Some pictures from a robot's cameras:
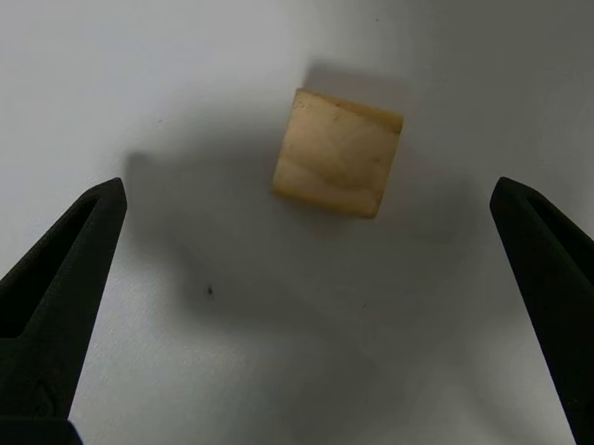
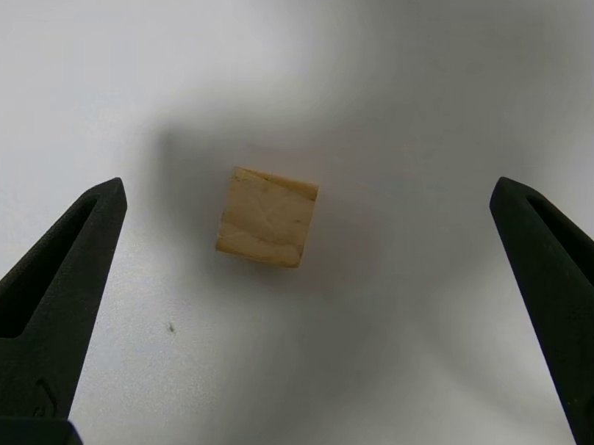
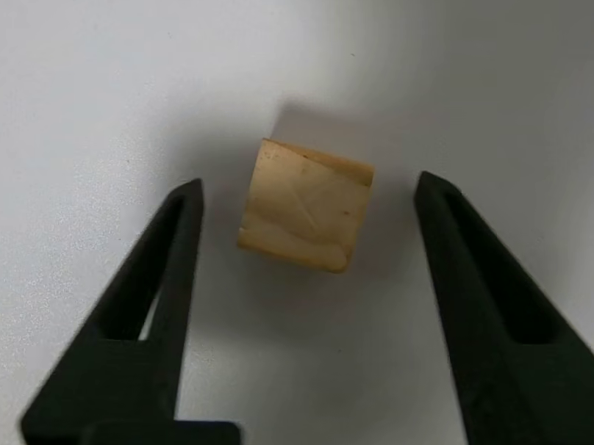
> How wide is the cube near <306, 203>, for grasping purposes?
Around 2.6 centimetres
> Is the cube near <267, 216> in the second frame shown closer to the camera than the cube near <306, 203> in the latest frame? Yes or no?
No
